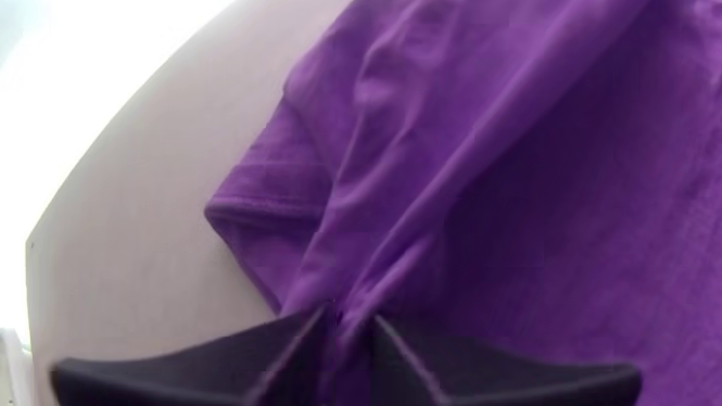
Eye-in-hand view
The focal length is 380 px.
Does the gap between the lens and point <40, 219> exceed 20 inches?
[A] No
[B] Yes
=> A
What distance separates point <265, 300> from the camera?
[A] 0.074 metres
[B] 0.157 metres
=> B
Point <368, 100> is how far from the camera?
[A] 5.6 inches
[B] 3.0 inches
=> A
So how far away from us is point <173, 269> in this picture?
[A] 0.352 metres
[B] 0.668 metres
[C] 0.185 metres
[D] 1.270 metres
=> C
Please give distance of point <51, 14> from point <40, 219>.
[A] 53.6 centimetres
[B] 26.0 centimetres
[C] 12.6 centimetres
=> B
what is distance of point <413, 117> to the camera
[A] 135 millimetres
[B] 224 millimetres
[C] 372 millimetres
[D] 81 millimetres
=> A
